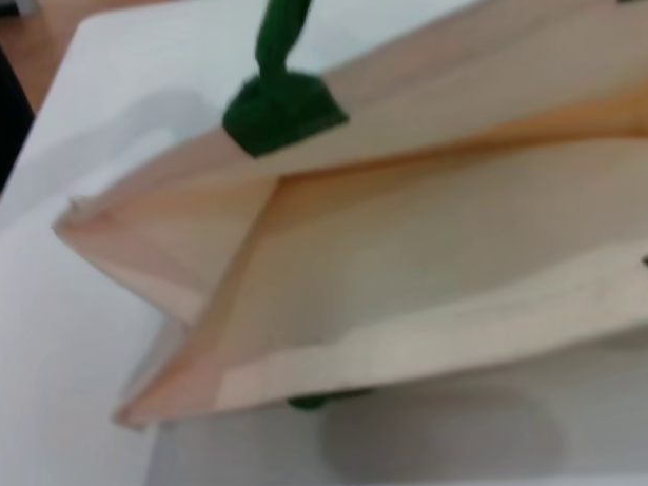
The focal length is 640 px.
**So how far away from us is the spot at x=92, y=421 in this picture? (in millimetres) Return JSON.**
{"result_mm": 296}

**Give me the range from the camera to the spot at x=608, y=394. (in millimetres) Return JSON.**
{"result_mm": 283}

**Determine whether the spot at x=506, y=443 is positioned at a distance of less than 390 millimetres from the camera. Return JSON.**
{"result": true}

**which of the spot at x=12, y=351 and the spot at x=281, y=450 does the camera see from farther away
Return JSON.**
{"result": "spot at x=12, y=351"}

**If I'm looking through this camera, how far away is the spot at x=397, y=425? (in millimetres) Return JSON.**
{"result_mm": 277}

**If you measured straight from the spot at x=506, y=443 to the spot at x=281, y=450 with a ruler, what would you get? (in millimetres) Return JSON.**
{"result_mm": 96}

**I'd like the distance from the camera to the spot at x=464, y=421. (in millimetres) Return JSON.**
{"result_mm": 279}

